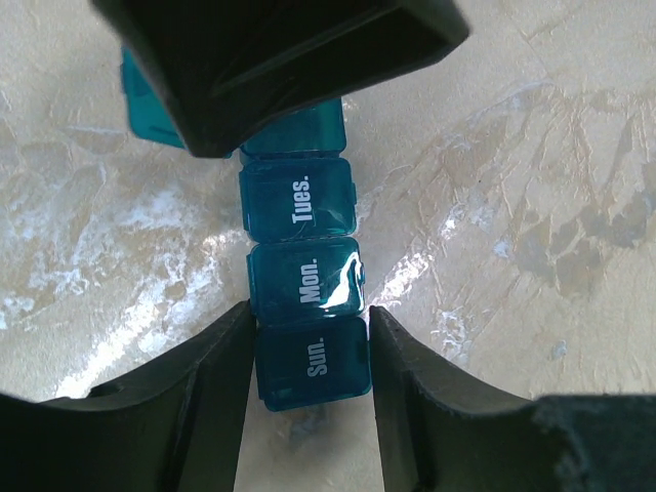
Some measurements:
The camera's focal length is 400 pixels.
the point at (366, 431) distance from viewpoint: 16.4 cm.
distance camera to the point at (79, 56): 15.2 cm.
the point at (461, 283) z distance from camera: 17.4 cm.
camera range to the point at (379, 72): 8.7 cm.
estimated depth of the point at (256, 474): 15.5 cm.
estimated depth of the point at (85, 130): 15.1 cm.
